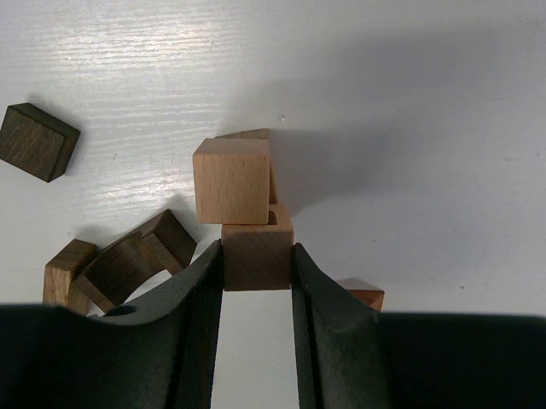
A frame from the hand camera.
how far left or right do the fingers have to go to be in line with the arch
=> Left 80 millimeters.
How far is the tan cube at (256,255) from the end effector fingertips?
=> 11 millimeters.
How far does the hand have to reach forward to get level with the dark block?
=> 50 millimeters.
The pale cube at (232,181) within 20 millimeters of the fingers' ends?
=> No.
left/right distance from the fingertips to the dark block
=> Left 113 millimeters.
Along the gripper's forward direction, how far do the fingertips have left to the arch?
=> 19 millimeters.
